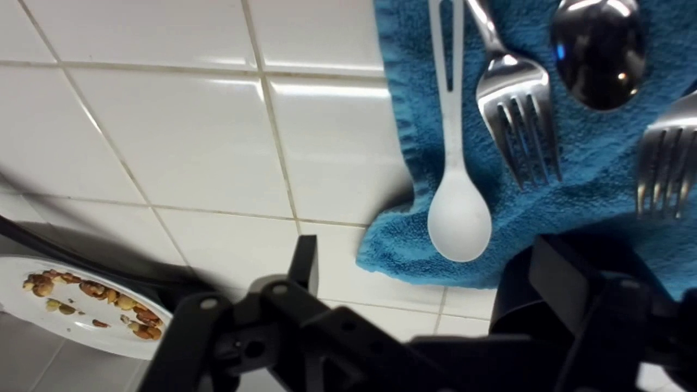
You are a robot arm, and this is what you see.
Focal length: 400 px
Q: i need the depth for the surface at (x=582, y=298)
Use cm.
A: around 12.7 centimetres
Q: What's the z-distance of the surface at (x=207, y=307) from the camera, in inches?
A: around 4.1 inches
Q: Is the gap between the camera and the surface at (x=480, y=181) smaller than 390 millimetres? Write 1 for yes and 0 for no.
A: 1
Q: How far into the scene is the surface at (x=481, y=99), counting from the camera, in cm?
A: around 17.5 centimetres
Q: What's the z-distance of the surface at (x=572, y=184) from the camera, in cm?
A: around 20.4 centimetres
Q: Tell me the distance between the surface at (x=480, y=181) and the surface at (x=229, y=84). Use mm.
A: around 139 millimetres
